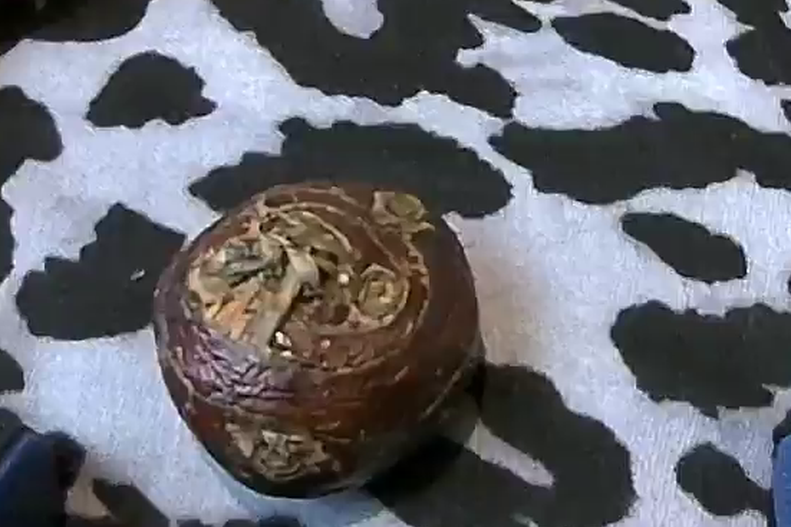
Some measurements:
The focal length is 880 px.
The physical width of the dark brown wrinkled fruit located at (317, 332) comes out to 4 cm.
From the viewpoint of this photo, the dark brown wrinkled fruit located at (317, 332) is 10 cm away.
